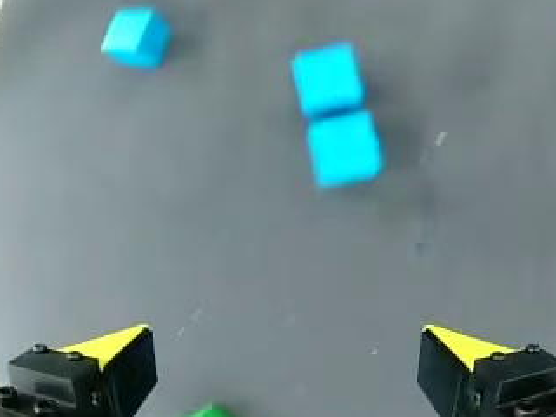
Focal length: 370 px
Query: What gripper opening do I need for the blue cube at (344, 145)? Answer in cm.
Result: Approximately 3.4 cm
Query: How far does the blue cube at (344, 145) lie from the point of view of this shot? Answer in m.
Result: Approximately 0.179 m
